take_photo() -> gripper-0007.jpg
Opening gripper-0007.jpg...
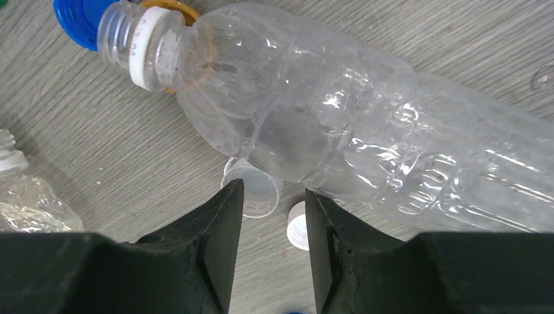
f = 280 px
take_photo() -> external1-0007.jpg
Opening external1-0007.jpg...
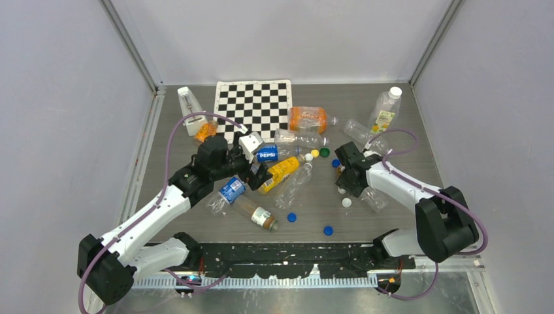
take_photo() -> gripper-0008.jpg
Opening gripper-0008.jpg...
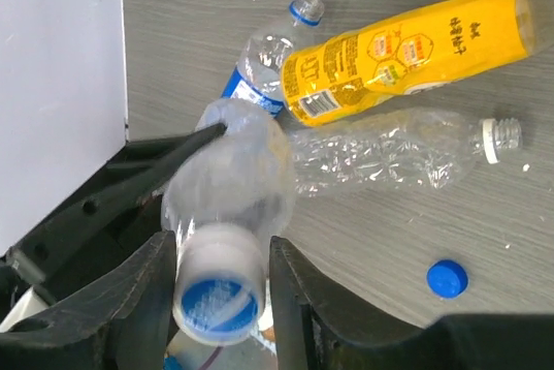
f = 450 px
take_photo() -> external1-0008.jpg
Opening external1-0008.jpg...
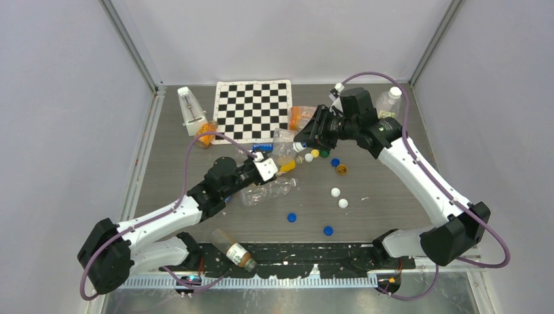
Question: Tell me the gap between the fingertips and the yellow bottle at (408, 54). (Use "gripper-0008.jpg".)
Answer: Looks like 218mm.

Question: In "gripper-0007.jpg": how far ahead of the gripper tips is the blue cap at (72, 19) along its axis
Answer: 48mm or so.

